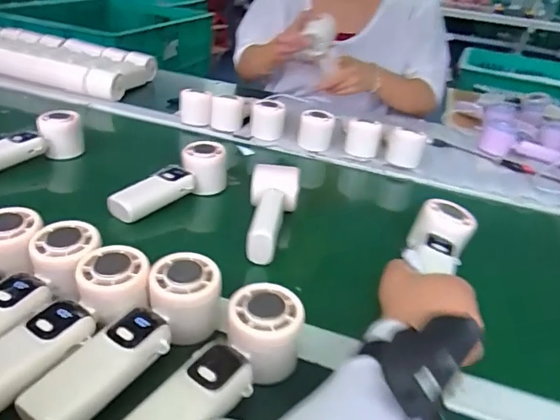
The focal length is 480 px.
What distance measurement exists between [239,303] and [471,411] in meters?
0.19

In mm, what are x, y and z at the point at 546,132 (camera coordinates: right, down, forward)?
(494, -144, 915)

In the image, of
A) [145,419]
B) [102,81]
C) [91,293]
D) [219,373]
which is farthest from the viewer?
[102,81]

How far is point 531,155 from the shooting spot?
859 millimetres

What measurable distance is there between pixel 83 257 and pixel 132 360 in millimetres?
104

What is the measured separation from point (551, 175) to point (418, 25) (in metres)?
0.44

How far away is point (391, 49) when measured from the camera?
105.5 cm

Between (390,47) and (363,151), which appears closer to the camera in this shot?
(363,151)

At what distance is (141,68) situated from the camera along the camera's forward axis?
1.02 meters

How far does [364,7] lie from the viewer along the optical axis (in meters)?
1.17

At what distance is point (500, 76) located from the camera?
140.1cm

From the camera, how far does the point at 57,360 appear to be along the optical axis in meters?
0.32

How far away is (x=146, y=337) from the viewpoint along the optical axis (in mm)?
336

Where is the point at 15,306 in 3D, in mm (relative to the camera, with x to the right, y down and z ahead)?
(-199, 73, 353)

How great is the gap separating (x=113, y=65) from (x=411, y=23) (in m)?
0.63

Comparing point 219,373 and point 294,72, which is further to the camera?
point 294,72

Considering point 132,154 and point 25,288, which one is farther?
point 132,154

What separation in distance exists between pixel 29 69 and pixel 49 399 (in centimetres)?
85.9

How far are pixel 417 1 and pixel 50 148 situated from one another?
77.2 centimetres

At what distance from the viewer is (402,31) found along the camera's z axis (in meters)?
1.01

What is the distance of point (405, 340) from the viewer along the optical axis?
1.005ft

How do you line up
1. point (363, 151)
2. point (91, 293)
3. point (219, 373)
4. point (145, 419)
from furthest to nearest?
point (363, 151), point (91, 293), point (219, 373), point (145, 419)

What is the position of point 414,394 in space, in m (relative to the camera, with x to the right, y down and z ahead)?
(0.072, 0.098, 0.259)
